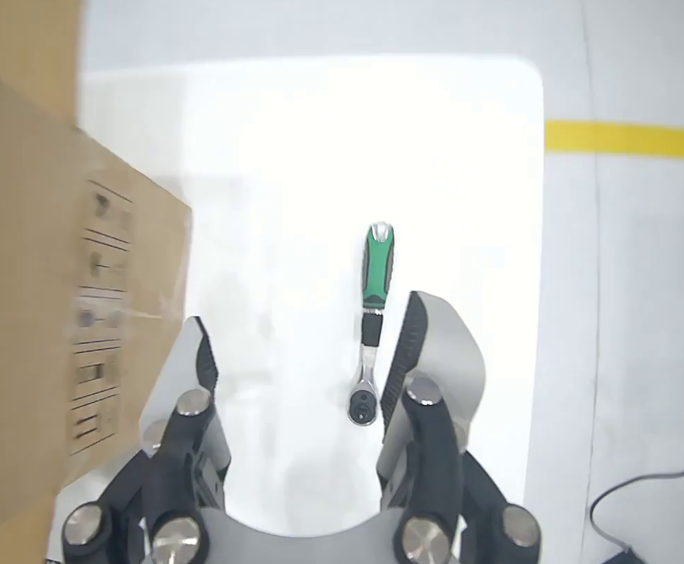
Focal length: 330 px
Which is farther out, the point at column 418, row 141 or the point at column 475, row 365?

The point at column 418, row 141 is farther.

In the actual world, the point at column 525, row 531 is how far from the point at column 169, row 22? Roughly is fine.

My estimate is 144 centimetres.

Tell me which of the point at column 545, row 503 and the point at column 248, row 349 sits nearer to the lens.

The point at column 248, row 349 is in front.

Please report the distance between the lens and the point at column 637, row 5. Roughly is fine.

Close to 101 centimetres.

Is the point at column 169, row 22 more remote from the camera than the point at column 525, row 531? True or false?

True.

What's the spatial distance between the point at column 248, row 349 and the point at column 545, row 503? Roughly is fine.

Estimated: 99 centimetres.

